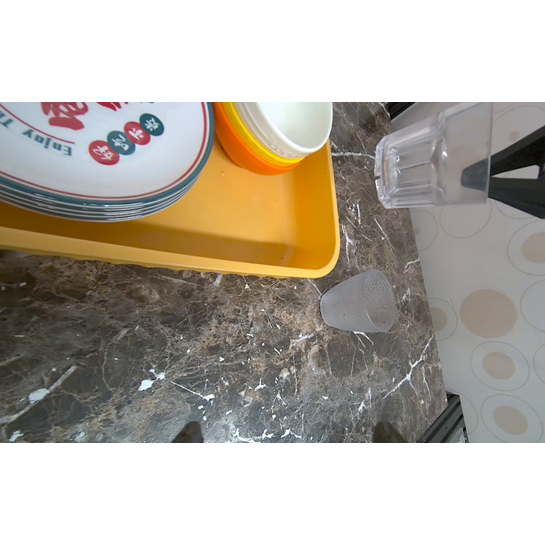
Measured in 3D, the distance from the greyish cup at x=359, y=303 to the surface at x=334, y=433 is 17.0 centimetres.
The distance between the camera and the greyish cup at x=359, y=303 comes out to 28.7 centimetres.
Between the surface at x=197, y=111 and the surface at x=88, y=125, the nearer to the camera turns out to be the surface at x=88, y=125.
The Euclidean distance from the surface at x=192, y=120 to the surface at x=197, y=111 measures 0.9 centimetres.
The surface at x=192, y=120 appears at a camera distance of 24.3 centimetres.
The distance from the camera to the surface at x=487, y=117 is 18.7 centimetres.
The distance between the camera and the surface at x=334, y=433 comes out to 31.5 centimetres.
